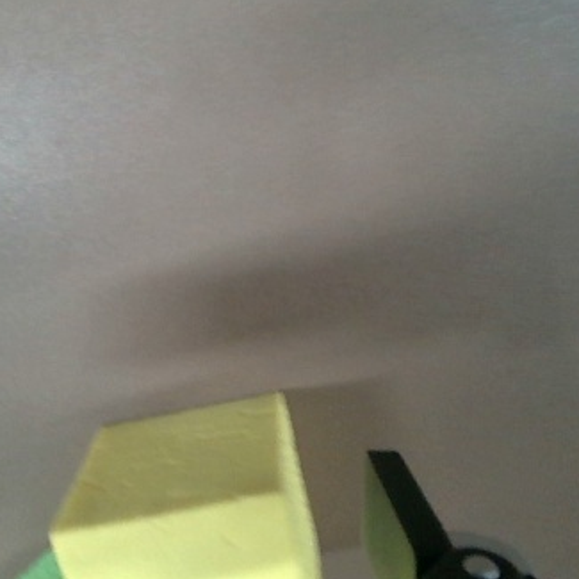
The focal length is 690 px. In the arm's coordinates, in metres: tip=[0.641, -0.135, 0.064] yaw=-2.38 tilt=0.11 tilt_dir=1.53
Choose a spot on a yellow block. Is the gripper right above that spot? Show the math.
Yellow block: pixel (186, 546)
Spot straight below the gripper: (190, 376)
Offset right in the picture ≈ 0.004 m
Offset up in the picture ≈ -0.023 m
Picture right, in the arm's axes = (cos(yaw), sin(yaw)) = (cos(-2.38), sin(-2.38)) = (-0.724, -0.690)
Picture up, in the arm's axes = (-sin(yaw), cos(yaw)) = (0.690, -0.724)
Move = offset right × picture right + offset up × picture up = 0.004 × (-0.724, -0.690) + (-0.023) × (0.690, -0.724) = (-0.019, 0.014) m
Target = tip + move = (0.641, -0.135) + (-0.019, 0.014) = (0.622, -0.121) m
Length of the move = √((-0.019)² + 0.014²) = 0.024 m
Lined up (within 0.02 m)? 0.024 ≥ 0.02, so no
